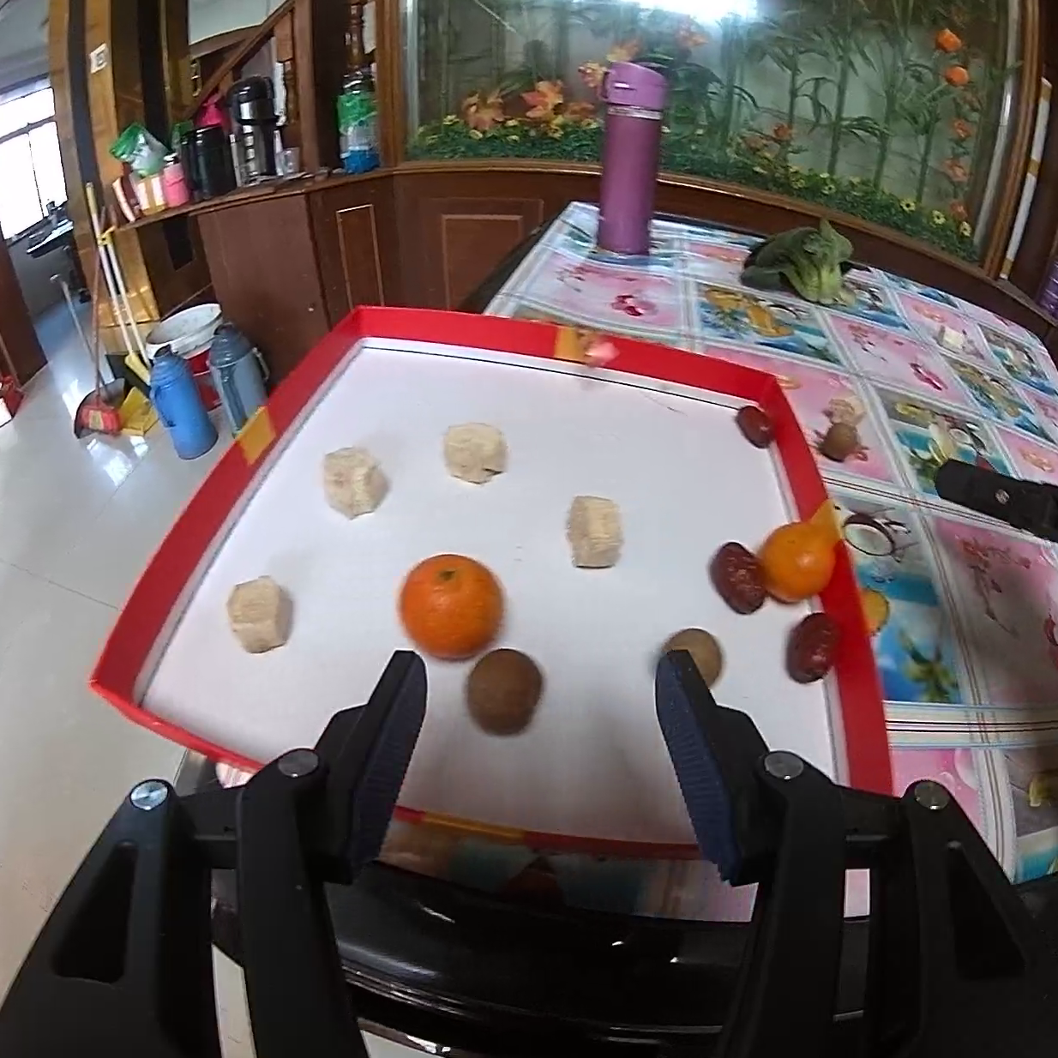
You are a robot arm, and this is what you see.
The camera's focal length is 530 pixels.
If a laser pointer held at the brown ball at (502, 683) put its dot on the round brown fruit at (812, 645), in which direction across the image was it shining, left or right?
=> right
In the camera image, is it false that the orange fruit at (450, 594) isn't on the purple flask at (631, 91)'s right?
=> no
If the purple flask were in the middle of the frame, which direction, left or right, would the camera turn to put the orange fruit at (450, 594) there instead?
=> left
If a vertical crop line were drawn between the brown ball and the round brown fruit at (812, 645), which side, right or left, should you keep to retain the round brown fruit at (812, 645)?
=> right
